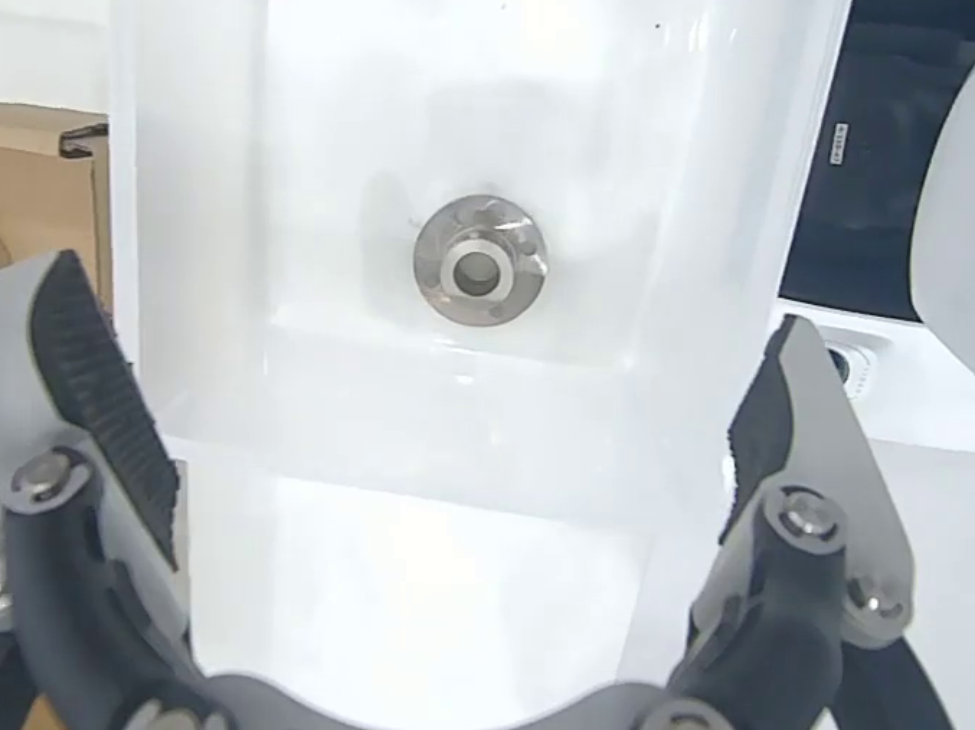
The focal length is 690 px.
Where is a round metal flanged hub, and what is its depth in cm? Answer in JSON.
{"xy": [481, 258], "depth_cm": 27.5}
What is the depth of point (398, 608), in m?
0.35
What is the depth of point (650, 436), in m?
0.27
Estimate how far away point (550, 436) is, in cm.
30.1
